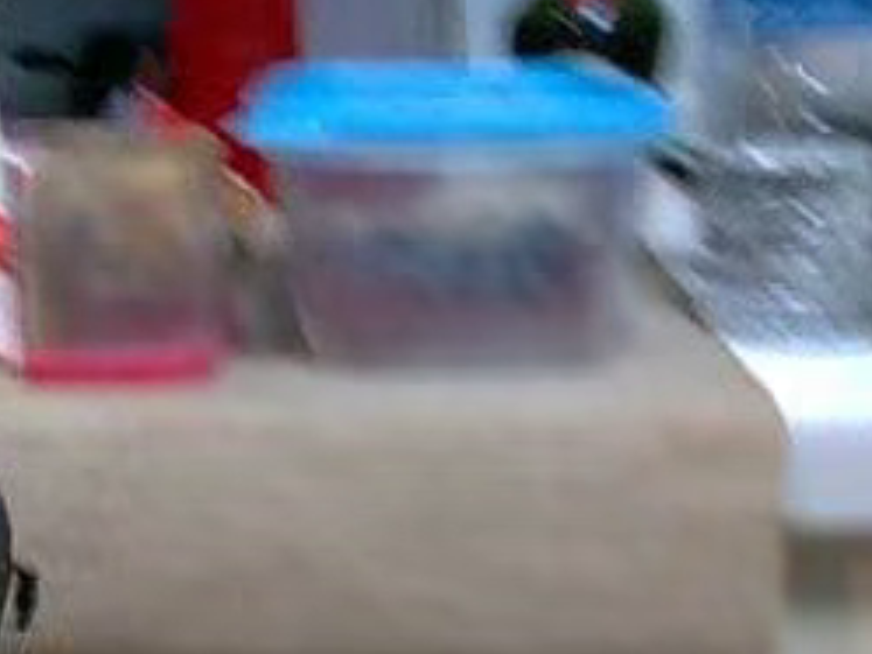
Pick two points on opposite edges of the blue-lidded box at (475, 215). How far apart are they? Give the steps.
Actual size ≈ 10.1 cm
Edges: (285, 215), (635, 215)
Size in the image = 635 - 285 = 350 px
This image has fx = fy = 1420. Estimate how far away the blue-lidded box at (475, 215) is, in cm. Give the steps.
Distance from the camera = focal length · actual size / size in the image = 1420 · 10.1 / 350 = 41.0 cm
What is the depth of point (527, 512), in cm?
38.2
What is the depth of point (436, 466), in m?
0.382
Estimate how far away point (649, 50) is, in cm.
78.7
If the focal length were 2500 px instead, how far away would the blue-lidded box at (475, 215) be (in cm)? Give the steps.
Distance from the camera = focal length · actual size / size in the image = 2500 · 10.1 / 350 = 72.1 cm
